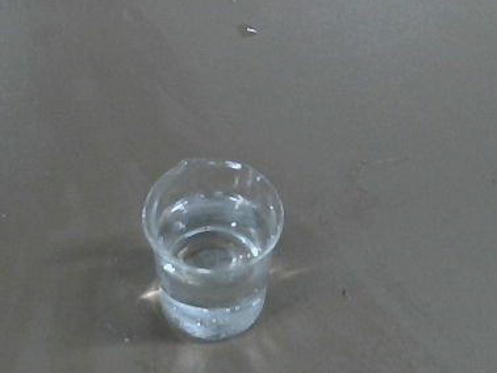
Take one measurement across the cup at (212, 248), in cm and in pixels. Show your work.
Actual span ≈ 4.8 cm
Opposite edges: (145, 232), (270, 263)
Span in the image = √((270 − 145)² + (263 − 232)²) = 129 px
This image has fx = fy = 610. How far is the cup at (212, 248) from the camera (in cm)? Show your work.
Depth = focal length × actual span / span in the image = 610 × 4.8 / 129 = 22.7 cm
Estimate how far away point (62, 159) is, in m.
0.309
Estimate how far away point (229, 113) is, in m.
0.325
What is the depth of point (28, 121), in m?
0.324
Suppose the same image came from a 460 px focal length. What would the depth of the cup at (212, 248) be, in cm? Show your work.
Depth = focal length × actual span / span in the image = 460 × 4.8 / 129 = 17.1 cm
